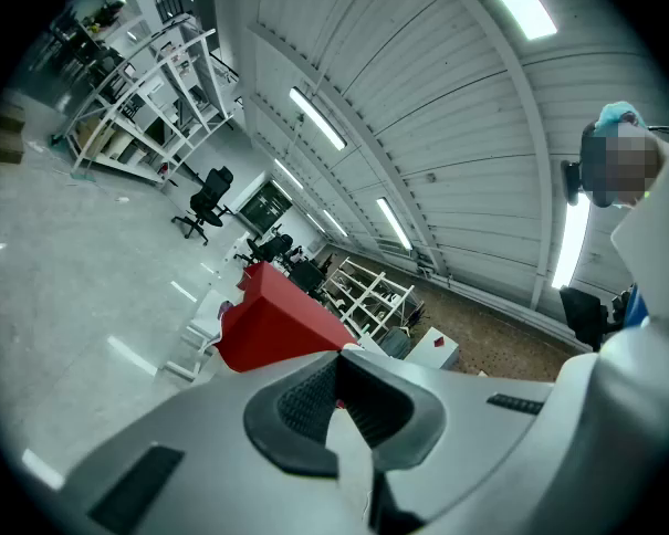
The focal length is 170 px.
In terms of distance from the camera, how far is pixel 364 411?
3.11 inches

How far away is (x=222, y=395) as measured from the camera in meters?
0.052

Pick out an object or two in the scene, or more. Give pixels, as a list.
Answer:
- red table [274,320]

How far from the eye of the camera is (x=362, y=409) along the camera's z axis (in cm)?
8.1

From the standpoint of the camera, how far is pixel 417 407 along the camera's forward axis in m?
0.047
